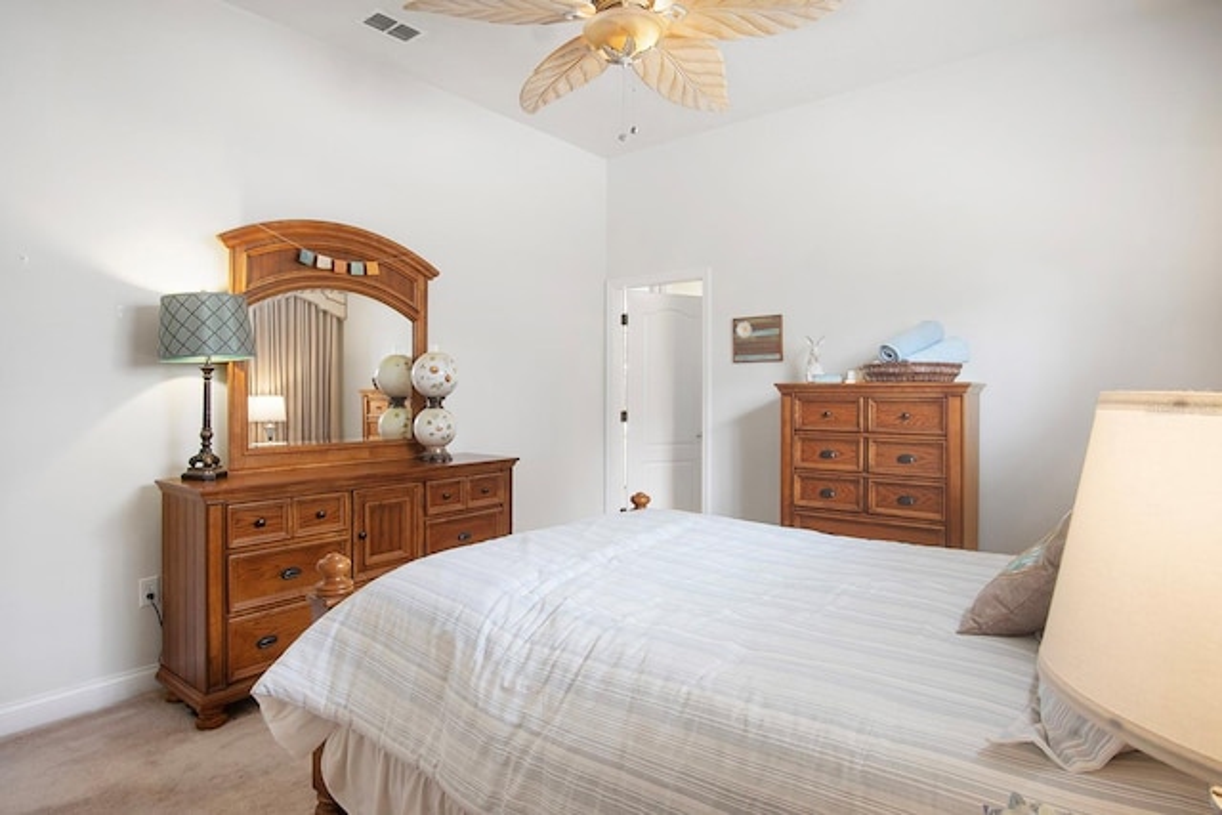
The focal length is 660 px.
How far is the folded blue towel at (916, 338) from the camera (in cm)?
332.6
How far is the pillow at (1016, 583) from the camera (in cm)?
125.0
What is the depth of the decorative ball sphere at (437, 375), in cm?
351.6
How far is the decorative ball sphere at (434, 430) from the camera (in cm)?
350.0
